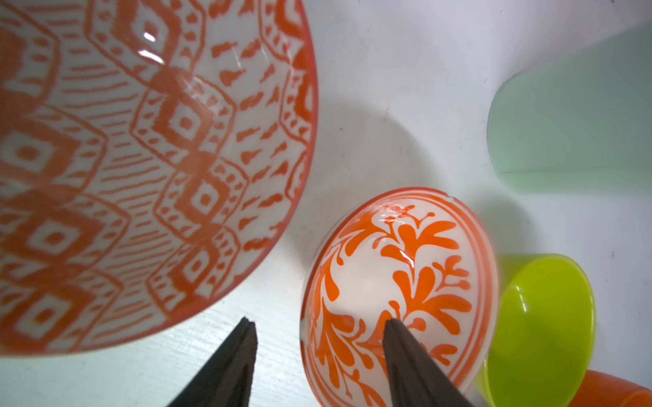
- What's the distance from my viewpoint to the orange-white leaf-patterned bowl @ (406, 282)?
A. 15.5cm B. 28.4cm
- A
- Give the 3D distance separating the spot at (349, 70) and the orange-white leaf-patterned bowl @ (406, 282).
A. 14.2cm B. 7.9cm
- A
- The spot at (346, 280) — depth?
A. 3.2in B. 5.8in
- B
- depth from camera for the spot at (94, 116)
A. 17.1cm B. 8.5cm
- B
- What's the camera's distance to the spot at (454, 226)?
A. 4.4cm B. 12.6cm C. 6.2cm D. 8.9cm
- B
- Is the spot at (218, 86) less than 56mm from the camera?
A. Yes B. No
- B
